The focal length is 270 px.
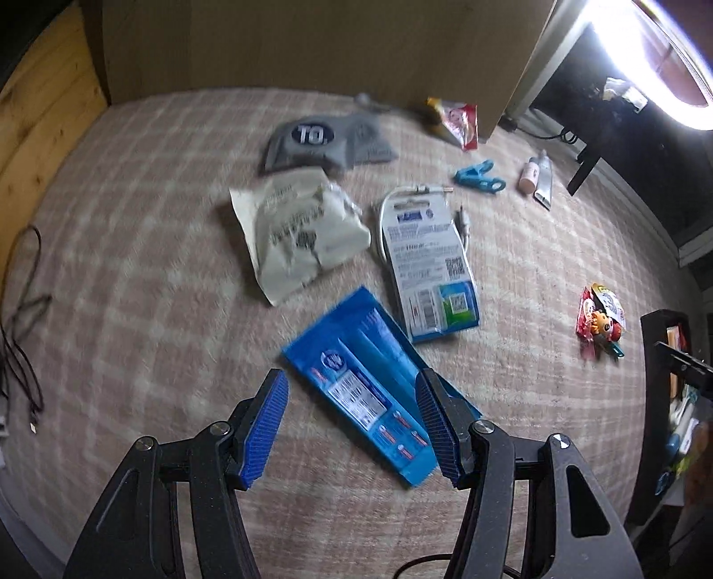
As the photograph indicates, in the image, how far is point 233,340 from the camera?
152 mm

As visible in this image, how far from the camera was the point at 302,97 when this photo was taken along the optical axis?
0.229 meters

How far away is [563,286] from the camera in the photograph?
0.208 m

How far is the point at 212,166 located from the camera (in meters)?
0.186

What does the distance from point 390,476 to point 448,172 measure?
0.249 meters

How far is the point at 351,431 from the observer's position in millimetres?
147

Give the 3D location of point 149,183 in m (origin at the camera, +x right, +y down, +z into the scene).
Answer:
(-0.176, -0.103, 0.174)

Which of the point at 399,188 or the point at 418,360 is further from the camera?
the point at 399,188

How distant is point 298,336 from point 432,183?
0.168m

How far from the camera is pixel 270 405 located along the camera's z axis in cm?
9.3

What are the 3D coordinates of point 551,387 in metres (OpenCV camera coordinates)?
(0.166, 0.071, 0.175)

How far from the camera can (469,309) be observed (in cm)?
16.5

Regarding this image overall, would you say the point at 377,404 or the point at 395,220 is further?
the point at 395,220

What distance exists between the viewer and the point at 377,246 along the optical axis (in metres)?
0.180

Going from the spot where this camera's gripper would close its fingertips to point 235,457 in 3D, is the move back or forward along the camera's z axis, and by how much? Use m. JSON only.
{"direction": "back", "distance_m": 0.066}

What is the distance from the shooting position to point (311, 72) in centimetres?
21.6

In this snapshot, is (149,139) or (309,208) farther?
(149,139)

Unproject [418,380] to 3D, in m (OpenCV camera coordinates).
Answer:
(0.028, 0.033, 0.110)

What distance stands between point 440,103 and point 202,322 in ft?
0.997

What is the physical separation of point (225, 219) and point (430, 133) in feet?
0.713

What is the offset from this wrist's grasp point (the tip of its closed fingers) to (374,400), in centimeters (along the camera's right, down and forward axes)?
(1.4, 2.1, 1.9)

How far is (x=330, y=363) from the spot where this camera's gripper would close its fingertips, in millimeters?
25

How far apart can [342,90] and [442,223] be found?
0.644 ft

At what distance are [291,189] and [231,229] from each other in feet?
0.164

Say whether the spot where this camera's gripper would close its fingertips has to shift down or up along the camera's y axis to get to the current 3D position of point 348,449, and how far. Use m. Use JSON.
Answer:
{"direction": "down", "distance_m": 0.052}
